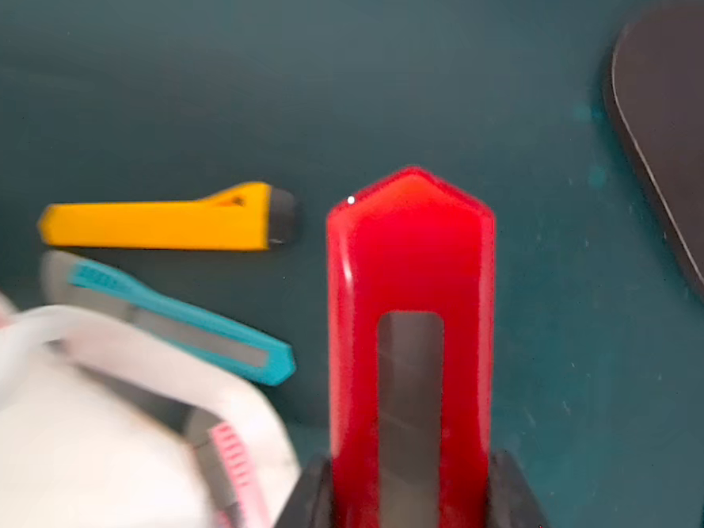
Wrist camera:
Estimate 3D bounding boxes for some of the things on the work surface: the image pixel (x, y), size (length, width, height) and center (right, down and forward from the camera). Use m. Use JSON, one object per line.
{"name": "yellow box cutter", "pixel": [250, 216], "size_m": [0.149, 0.032, 0.032], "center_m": [-0.112, -0.029, 0.335]}

